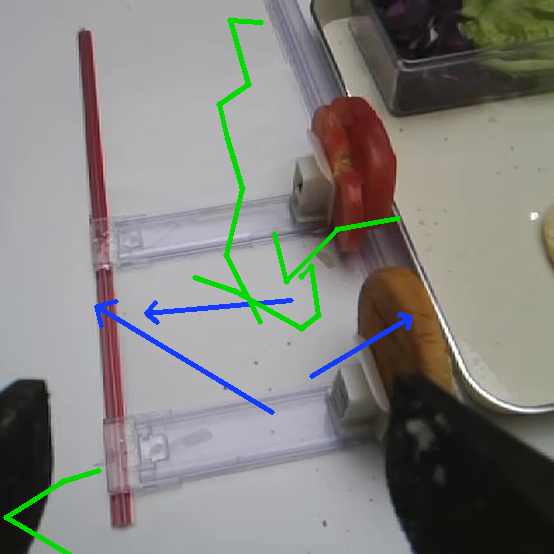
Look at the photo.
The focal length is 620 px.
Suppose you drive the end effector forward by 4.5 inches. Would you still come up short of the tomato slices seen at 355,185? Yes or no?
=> Yes.
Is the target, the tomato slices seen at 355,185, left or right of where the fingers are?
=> Going by the photo, right.
